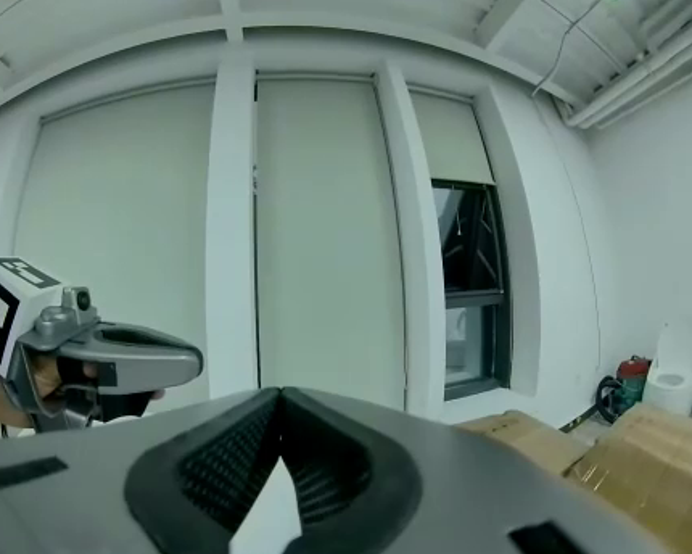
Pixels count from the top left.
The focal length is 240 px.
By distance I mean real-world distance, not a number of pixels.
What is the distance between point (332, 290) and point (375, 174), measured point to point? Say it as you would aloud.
Sixty-nine centimetres

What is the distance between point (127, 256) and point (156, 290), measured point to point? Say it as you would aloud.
Twenty-five centimetres

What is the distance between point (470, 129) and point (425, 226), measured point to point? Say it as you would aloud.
One hundred six centimetres

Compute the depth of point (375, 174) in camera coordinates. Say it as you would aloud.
One hundred thirty-one centimetres

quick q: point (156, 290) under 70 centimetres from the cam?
No

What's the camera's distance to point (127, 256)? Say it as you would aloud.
Ninety-three centimetres

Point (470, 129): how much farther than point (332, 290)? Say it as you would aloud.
Thirty-six centimetres

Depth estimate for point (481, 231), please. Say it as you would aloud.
One hundred seventy centimetres

